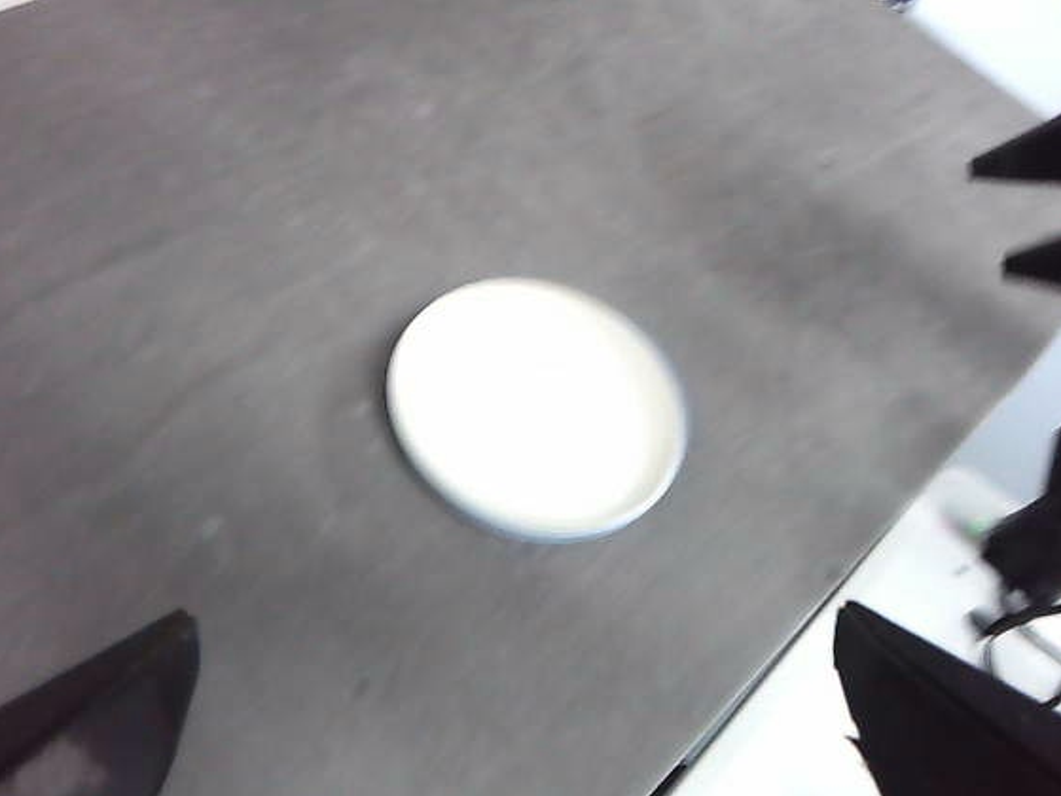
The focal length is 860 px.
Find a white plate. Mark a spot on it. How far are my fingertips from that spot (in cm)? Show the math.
Where the fingertips would meet: at (526, 629), depth: about 12.3 cm
White plate: at (537, 408), depth: about 59.8 cm
Ahead = object depth - fingertip depth = 59.8 - 12.3 = 47.5 cm
Right of the fingertips: about 1.1 cm
Down from the fingertips: about -4.0 cm
Distance = sqrt(ahead^2 + right^2 + down^2) = sqrt(47.5^2 + 1.1^2 + (-4.0)^2) = 47.7 cm
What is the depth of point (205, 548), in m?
0.520
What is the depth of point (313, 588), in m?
0.519
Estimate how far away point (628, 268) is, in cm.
69.8
